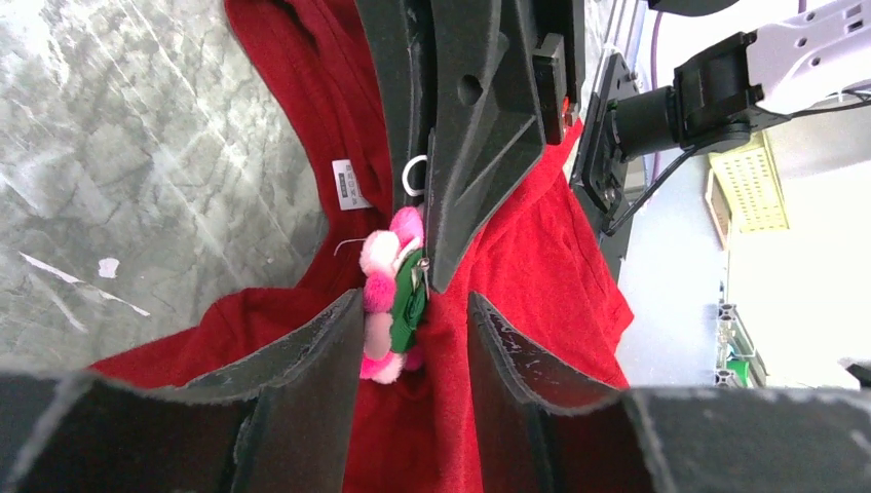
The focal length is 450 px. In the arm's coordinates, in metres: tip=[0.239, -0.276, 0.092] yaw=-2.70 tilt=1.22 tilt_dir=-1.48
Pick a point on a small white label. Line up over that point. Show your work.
Small white label: pixel (352, 200)
Spot straight below the gripper: (395, 302)
Error right in the image: about 0.019 m (measured in the arm's xy plane; from this camera angle, the point appears left of the landing spot)
Error up in the image: about 0.056 m
Image right, in the arm's axes = (cos(yaw), sin(yaw)) = (cos(-2.70), sin(-2.70)) = (-0.904, -0.427)
Image up, in the arm's axes = (-sin(yaw), cos(yaw)) = (0.427, -0.904)
Move = error right * image right + error up * image up = 0.019 * (-0.904, -0.427) + 0.056 * (0.427, -0.904) = (0.007, -0.059) m
Target = tip + move = (0.239, -0.276) + (0.007, -0.059) = (0.246, -0.335) m
Length of the move = sqrt(0.007^2 + (-0.059)^2) = 0.059 m
Already lined up (within 0.02 m)? 0.059 >= 0.02, so no
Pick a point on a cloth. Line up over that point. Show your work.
Cloth: pixel (533, 262)
Spot straight below the gripper: (395, 302)
Error right in the image: about 0.191 m
Error up in the image: about 0.046 m
Image right, in the arm's axes = (cos(yaw), sin(yaw)) = (cos(-2.70), sin(-2.70)) = (-0.904, -0.427)
Image up, in the arm's axes = (-sin(yaw), cos(yaw)) = (0.427, -0.904)
Move = error right * image right + error up * image up = 0.191 * (-0.904, -0.427) + 0.046 * (0.427, -0.904) = (-0.153, -0.123) m
Target = tip + move = (0.239, -0.276) + (-0.153, -0.123) = (0.086, -0.399) m
Length of the move = sqrt((-0.153)^2 + (-0.123)^2) = 0.196 m
Already lined up (within 0.02 m)? 0.196 >= 0.02, so no
